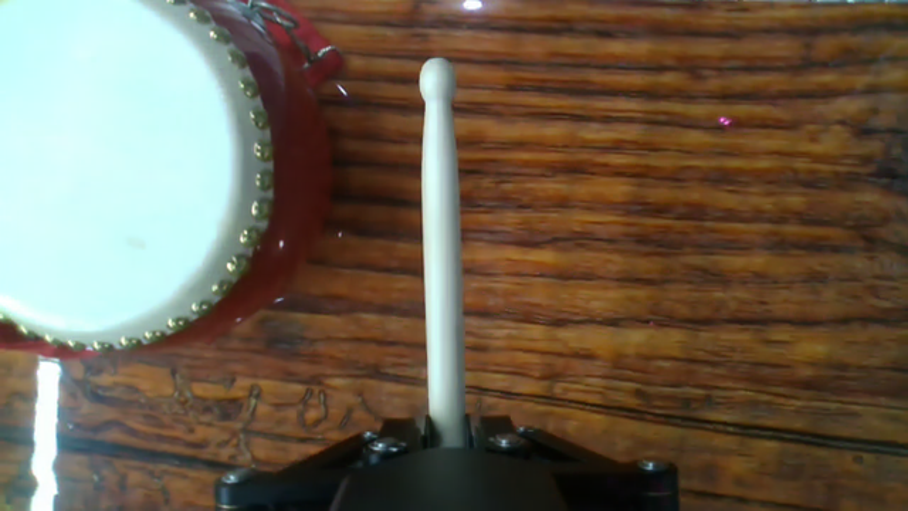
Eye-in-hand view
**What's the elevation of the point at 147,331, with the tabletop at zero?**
10.7 cm.

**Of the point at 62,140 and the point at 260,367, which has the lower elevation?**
The point at 260,367.

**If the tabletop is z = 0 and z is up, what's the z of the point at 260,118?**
10.6 cm.

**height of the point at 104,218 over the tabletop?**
11.5 cm.

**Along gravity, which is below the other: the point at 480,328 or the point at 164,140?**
The point at 480,328.

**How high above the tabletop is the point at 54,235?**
11.5 cm.

